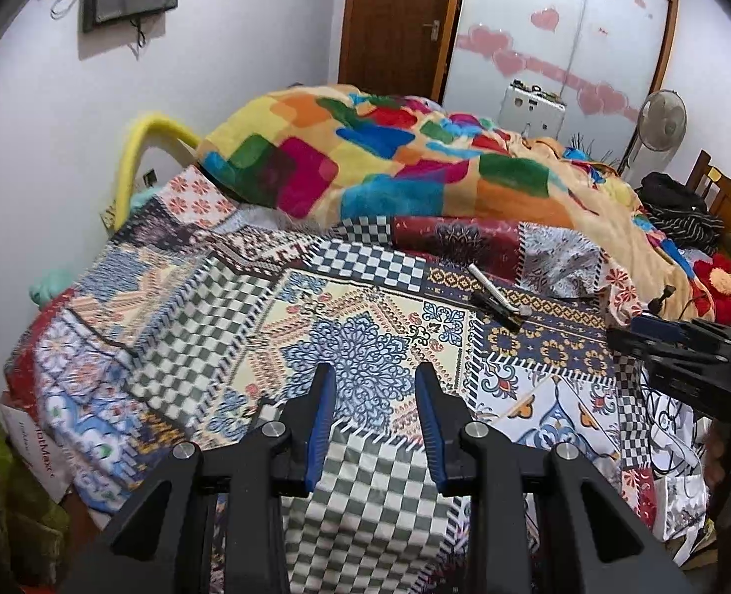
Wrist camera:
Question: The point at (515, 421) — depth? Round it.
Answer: 26 cm.

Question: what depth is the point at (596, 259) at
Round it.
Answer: 41 cm.

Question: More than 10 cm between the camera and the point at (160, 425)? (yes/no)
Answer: Yes.

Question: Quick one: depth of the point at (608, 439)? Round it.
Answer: 24 cm.

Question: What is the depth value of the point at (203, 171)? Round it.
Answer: 60 cm.

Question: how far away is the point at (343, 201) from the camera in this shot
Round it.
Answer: 51 cm.

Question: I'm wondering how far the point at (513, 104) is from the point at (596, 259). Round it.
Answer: 141 cm.

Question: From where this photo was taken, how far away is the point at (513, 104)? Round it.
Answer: 130 cm.

